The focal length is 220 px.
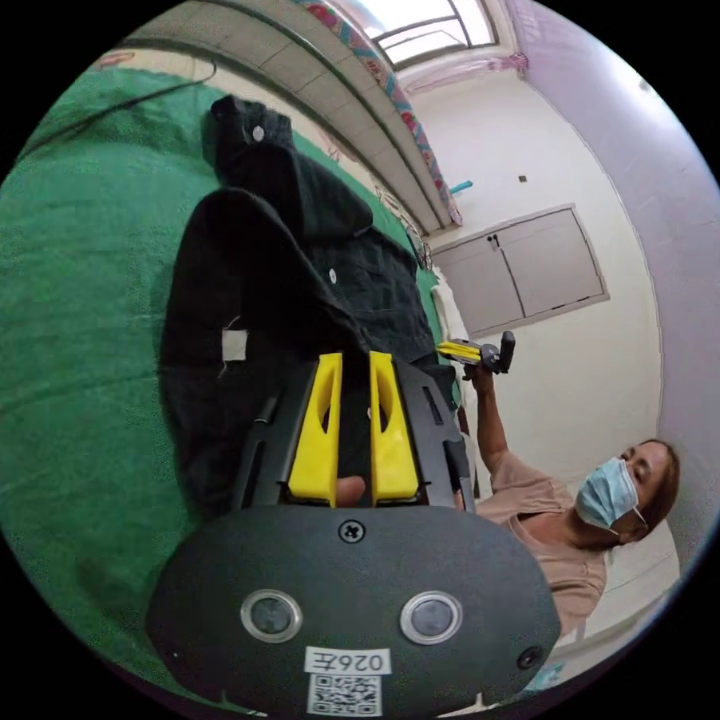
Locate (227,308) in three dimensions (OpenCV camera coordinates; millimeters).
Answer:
(-94, -36, 140)

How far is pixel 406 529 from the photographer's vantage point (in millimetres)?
46

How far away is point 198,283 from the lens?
12.0 cm

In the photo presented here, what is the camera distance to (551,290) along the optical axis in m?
1.78

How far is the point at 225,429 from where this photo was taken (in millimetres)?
126

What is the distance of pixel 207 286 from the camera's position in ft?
0.41

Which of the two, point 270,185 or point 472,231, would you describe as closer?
point 270,185

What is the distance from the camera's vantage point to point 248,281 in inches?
6.02

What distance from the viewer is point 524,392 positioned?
2.03 m

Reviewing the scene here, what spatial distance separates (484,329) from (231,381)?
2.60 meters

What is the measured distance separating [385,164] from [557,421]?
9.410ft

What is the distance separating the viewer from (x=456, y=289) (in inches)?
91.03

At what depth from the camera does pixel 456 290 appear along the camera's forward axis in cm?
231.7

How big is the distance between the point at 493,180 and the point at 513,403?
2.52m

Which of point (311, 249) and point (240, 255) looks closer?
point (240, 255)

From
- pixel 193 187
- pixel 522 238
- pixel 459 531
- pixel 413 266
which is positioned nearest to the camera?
pixel 459 531

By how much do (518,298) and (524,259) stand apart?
0.44m

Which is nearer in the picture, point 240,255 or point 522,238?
point 240,255

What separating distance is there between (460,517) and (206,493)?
14.1 cm

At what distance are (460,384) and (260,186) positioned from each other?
0.90 metres

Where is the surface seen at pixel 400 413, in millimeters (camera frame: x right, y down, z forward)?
(16, 21, 88)

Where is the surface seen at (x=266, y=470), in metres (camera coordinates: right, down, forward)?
(-0.031, 0.036, 0.065)

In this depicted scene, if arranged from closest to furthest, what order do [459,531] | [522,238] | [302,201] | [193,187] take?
[459,531] < [193,187] < [302,201] < [522,238]
